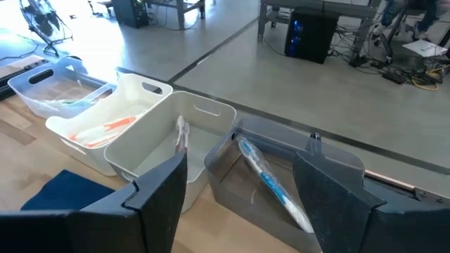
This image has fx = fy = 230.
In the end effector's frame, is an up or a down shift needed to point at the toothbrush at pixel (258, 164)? down
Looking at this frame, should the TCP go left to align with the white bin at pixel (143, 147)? yes
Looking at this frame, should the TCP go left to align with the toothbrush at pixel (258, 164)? no
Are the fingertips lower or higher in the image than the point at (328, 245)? higher
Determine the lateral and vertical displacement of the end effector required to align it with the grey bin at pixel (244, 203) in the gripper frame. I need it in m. right by 0.017 m / down by 0.155 m
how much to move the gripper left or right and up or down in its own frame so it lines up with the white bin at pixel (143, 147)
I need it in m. left by 0.154 m / down by 0.125 m
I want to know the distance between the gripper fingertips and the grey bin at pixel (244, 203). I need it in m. about 0.223 m
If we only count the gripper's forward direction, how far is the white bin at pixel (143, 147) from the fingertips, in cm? about 26.7 cm
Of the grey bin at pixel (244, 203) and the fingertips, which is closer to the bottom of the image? the grey bin at pixel (244, 203)
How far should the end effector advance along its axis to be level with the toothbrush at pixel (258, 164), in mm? about 229 mm
